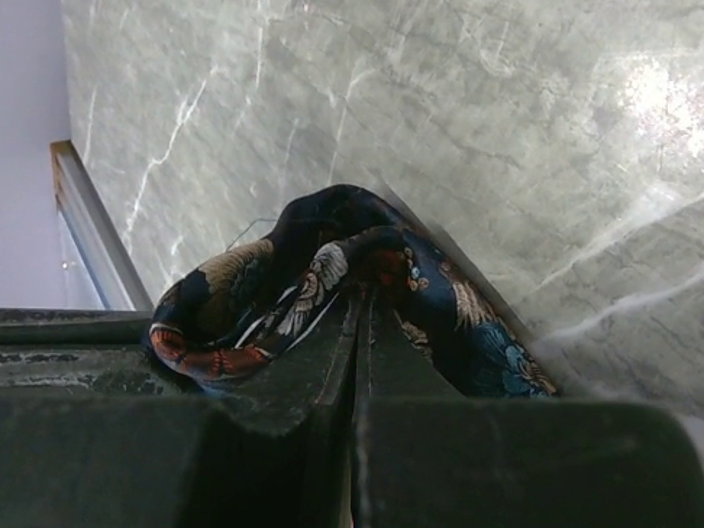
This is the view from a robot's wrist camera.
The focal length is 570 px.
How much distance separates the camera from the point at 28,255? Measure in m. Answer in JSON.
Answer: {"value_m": 0.577}
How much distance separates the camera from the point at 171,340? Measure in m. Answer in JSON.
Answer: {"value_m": 0.109}
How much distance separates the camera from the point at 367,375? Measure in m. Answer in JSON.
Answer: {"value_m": 0.090}
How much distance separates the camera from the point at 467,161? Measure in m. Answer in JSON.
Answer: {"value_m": 0.124}
